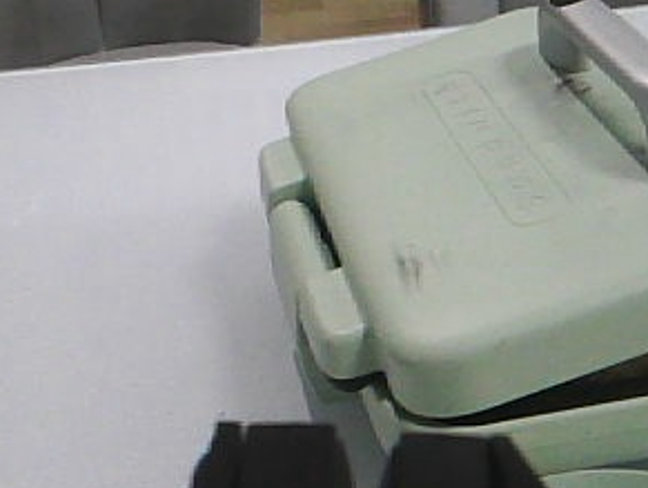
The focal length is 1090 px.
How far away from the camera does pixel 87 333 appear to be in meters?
0.580

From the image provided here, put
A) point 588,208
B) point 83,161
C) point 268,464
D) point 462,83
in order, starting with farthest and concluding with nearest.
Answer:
point 83,161, point 462,83, point 588,208, point 268,464

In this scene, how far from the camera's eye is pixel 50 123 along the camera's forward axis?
0.812 metres

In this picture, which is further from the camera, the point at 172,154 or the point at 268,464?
the point at 172,154

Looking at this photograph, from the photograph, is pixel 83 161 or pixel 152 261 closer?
pixel 152 261

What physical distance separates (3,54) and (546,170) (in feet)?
4.272

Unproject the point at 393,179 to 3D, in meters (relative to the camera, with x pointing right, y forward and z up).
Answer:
(0.031, 0.491, 0.029)

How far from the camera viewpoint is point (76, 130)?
2.621 ft

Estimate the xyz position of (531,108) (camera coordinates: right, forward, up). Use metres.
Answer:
(0.097, 0.507, 0.063)

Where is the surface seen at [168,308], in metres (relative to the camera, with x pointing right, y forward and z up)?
(-0.084, 0.597, -0.035)

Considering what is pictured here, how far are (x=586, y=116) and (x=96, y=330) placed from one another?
275 millimetres

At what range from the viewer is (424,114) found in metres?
0.530

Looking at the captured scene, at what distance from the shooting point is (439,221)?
17.92 inches

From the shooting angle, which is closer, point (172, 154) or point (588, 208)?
point (588, 208)

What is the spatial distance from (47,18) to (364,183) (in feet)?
4.246

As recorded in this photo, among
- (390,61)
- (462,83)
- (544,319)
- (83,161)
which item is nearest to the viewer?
(544,319)

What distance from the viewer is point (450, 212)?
45.8cm

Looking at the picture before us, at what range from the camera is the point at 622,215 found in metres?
0.426

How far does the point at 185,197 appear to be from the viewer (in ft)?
2.317

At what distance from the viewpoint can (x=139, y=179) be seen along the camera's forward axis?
2.395 ft

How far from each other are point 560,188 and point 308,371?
146 mm

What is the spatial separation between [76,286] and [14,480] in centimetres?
15.7

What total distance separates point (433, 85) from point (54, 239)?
0.847 feet
